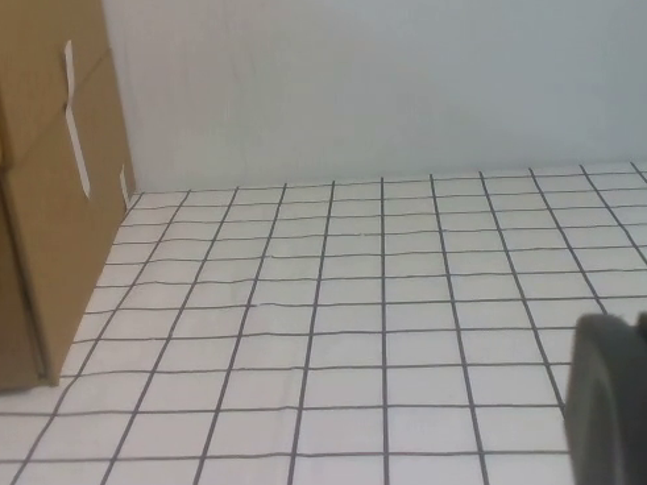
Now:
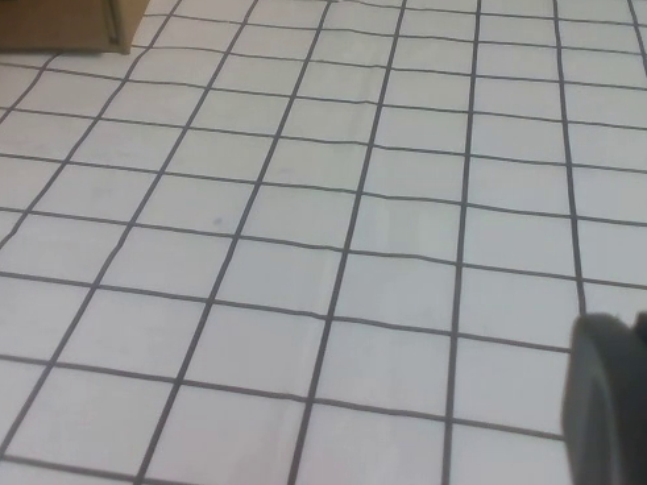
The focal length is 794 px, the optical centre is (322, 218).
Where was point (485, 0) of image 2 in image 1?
[388, 289]
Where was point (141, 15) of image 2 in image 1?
[70, 343]
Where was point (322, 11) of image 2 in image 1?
[241, 317]
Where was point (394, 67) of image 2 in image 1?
[311, 367]
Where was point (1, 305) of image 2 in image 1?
out of view
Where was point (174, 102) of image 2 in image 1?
[102, 432]
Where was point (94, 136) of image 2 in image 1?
[22, 482]
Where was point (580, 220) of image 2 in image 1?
out of view
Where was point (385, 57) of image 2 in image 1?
[302, 357]
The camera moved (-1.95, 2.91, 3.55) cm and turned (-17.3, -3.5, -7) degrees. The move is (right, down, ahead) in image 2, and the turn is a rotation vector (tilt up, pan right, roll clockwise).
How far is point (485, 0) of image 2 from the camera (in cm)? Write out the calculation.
Match in image 1: (388, 289)
Lens distortion: small
Corrected for the turn = (388, 289) rotated by (17.3, 3.5, 7) degrees = (445, 58)
Disparity in y = 58 − 0 = 58 px
Pixels from centre = 58 − 218 = -160 px
Depth = (focal length × move down − pixels from centre × move ahead) ÷ disparity = (794 × 2.91 − (-160) × 3.55) ÷ 58 = (2310.54 − (-568)) ÷ 58 = 2878.54 ÷ 58 = 49.6 cm
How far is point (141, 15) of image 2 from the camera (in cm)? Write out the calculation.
Match in image 1: (70, 343)
Lens distortion: small
Corrected for the turn = (70, 343) rotated by (17.3, 3.5, 7) degrees = (123, 73)
Disparity in y = 73 − 15 = 58 px
Pixels from centre = 73 − 218 = -145 px
Depth = (focal length × move down − pixels from centre × move ahead) ÷ disparity = (794 × 2.91 − (-145) × 3.55) ÷ 58 = (2310.54 − (-514.75)) ÷ 58 = 2825.29 ÷ 58 = 48.7 cm
